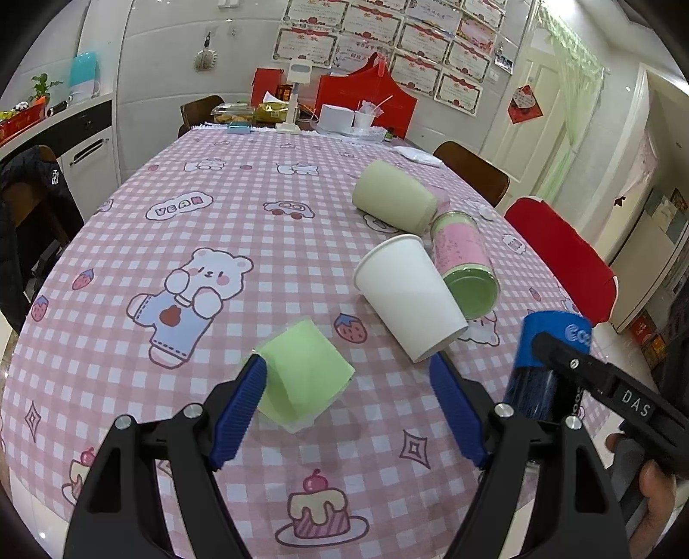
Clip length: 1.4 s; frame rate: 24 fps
how far away is the pale green cup at (394,200) from the camera in this shot
Use centimetres. Answer: 32.2 centimetres
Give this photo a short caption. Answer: Gripper over a pink checked tablecloth
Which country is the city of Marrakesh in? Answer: Morocco
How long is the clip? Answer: The clip is 1.4 s long.
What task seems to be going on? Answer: Someone seems to be using a hand-held gripper to handle the cups and other items on the table.
I want to know how far the white paper cup at (409,296) is from the camera. Use centimetres. Answer: 19.1 centimetres
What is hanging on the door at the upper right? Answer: It is a red diamond-shaped decoration.
